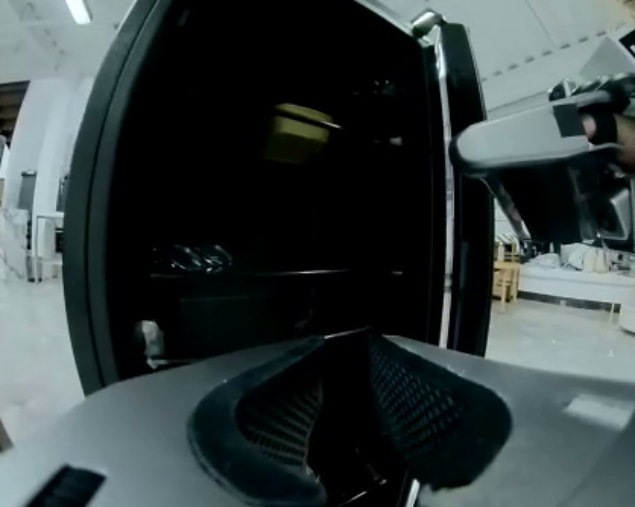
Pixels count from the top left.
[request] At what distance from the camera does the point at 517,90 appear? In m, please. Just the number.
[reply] 1.770
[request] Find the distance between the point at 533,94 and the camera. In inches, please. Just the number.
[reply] 64.0
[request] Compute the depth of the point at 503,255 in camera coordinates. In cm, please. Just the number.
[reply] 204.1
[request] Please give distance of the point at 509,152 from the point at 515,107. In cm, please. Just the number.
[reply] 352.9
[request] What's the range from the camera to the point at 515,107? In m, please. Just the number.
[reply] 1.909
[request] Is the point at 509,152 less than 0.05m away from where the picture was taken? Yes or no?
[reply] no
